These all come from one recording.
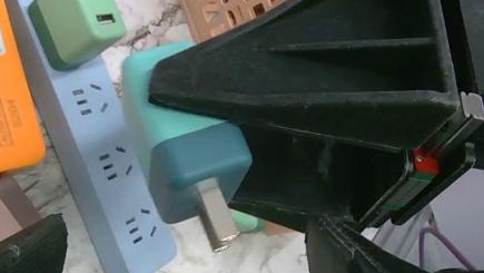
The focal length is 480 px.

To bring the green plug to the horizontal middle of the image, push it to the right.
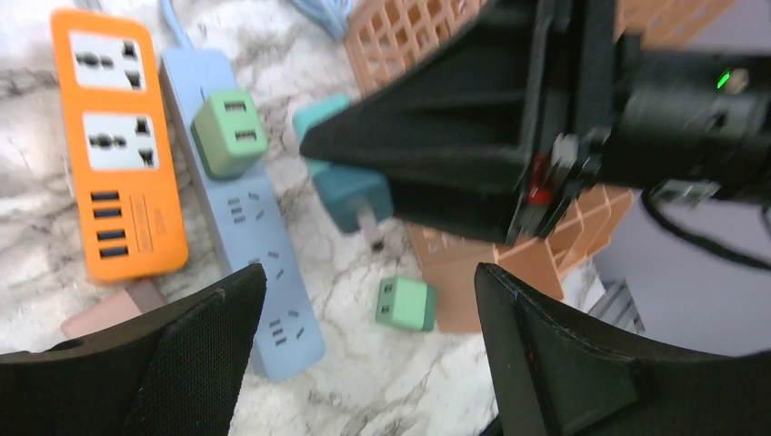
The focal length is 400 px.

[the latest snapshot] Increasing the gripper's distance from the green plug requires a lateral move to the right.
